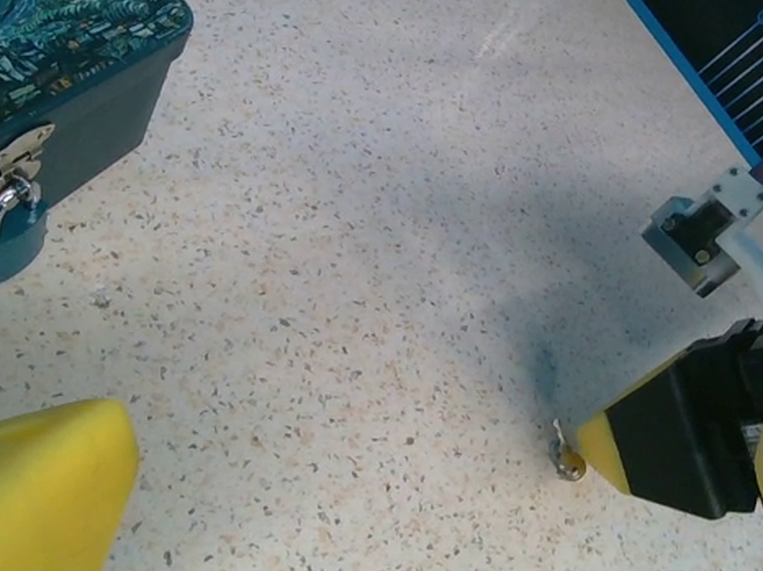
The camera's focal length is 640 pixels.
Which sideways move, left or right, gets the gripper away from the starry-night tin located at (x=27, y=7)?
right
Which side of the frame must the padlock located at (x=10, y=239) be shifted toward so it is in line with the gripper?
right
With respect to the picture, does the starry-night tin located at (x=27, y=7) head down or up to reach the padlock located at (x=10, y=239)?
down
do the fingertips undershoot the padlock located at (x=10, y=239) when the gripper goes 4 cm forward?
yes
